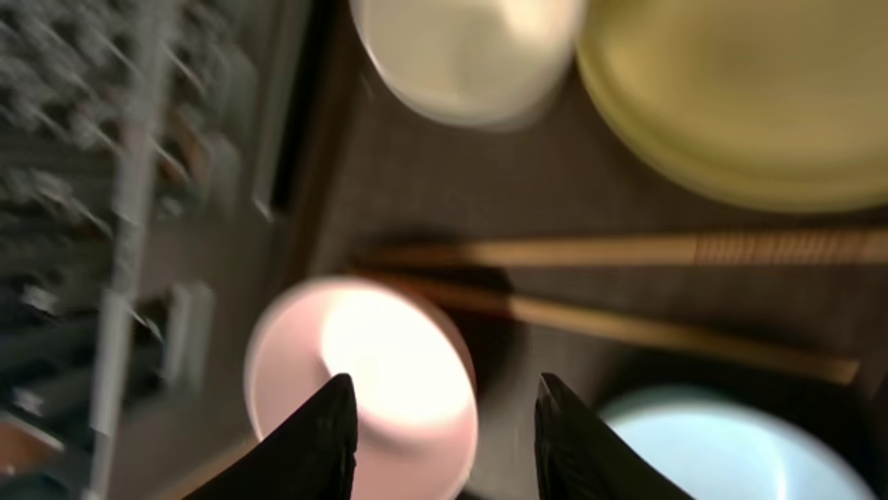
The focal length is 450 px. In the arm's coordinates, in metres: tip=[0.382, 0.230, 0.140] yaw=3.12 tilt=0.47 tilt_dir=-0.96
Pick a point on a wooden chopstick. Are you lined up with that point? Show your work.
Wooden chopstick: pixel (652, 334)
Spot straight below the gripper: (520, 301)
Gap right in the picture ≈ 0.062 m
Gap up in the picture ≈ -0.012 m
Picture right, in the arm's axes = (cos(yaw), sin(yaw)) = (cos(3.12), sin(3.12)) = (-1.000, 0.022)
Picture up, in the arm's axes = (-sin(yaw), cos(yaw)) = (-0.022, -1.000)
Move = gap right × picture right + gap up × picture up = 0.062 × (-1.000, 0.022) + (-0.012) × (-0.022, -1.000) = (-0.062, 0.013) m
Goal = tip + move = (0.382, 0.230) + (-0.062, 0.013) = (0.320, 0.243) m
Distance to move = √((-0.062)² + 0.013²) = 0.063 m
Lined up (within 0.02 m)? 0.063 ≥ 0.02, so no
